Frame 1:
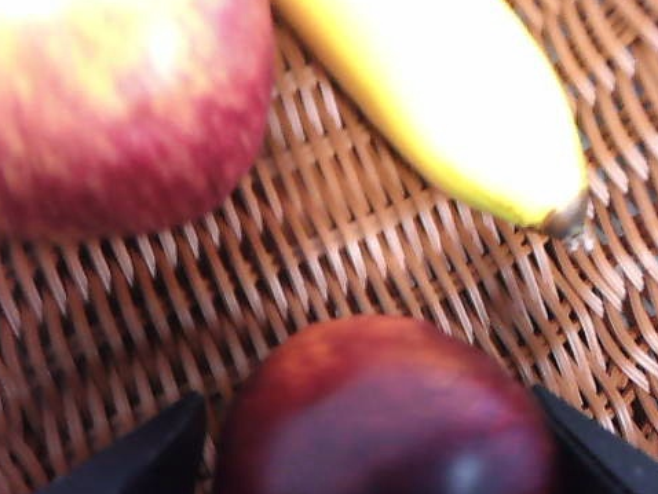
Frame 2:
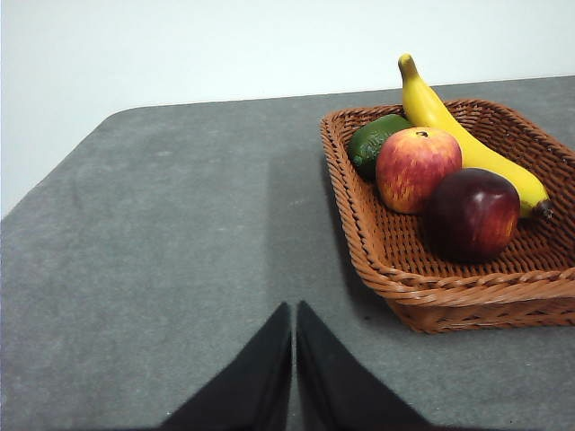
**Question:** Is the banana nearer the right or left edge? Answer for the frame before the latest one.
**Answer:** Right.

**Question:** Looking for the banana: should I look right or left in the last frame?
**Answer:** Right.

